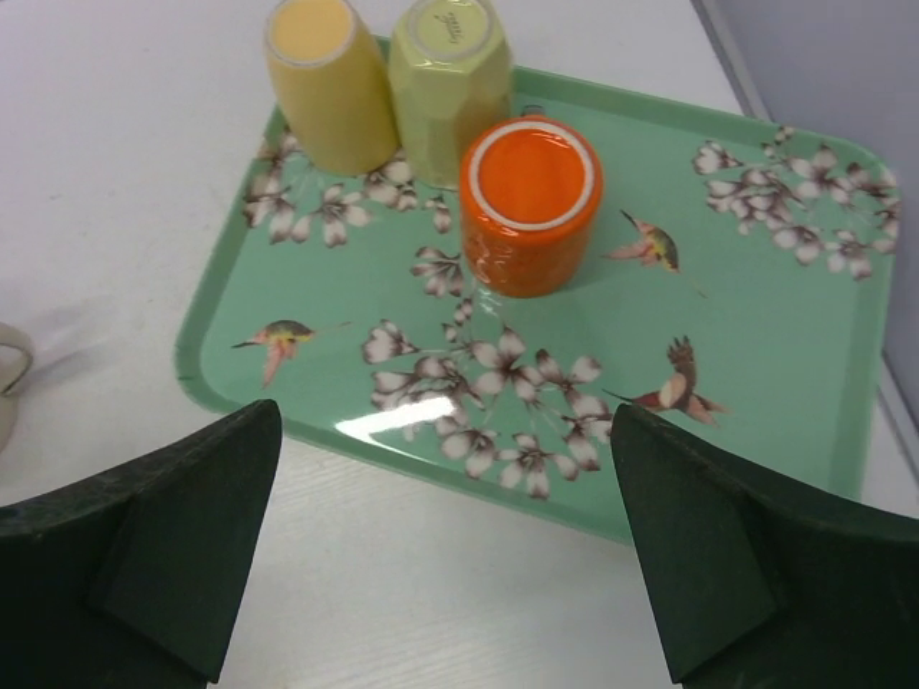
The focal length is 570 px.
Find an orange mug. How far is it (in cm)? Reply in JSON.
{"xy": [532, 178], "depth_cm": 32.0}
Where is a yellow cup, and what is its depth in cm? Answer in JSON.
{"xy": [326, 68], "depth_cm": 32.9}
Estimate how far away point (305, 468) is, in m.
0.38
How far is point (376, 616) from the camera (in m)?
0.35
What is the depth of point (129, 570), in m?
0.08
